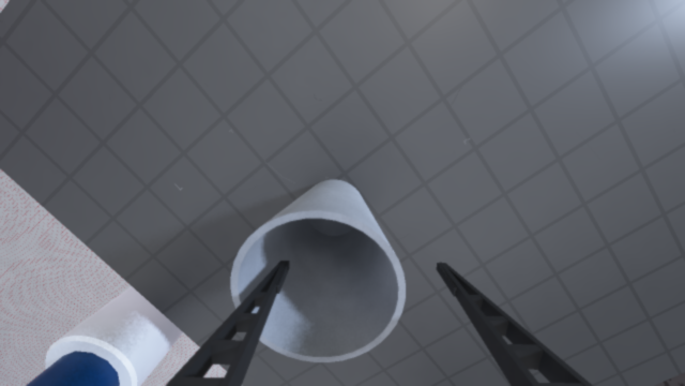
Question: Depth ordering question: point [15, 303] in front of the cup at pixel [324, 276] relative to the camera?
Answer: no

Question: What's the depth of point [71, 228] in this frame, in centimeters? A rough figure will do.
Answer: Around 22 cm.

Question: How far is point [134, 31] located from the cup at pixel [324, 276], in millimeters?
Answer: My estimate is 221 mm.

